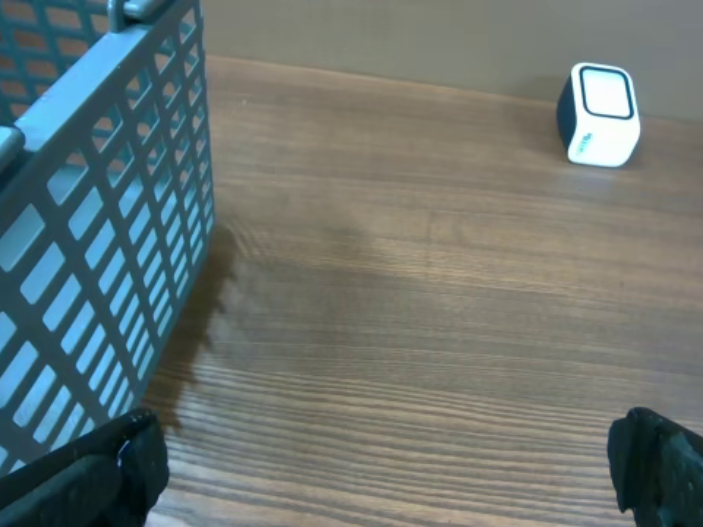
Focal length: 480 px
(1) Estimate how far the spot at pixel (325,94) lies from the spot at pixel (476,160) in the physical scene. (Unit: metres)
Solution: That's roughly 0.232 metres.
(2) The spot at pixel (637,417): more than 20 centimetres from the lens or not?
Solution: No.
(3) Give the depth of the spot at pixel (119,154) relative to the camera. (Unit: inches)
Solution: The spot at pixel (119,154) sits about 10.2 inches away.
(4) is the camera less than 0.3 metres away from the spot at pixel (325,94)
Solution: No.
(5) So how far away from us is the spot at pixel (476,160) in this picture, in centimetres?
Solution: The spot at pixel (476,160) sits about 60.8 centimetres away.
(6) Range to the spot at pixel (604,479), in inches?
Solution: Looks like 14.4 inches.
